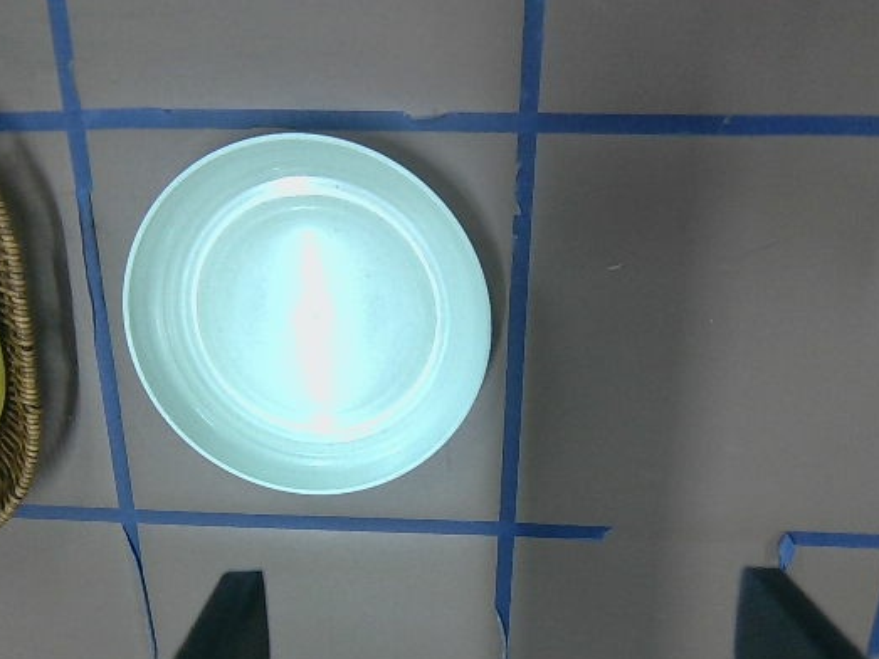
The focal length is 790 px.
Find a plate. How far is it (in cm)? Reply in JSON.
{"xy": [308, 303], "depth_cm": 43.3}
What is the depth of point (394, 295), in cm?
42.8
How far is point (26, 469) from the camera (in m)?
0.44
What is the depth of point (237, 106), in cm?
40.6
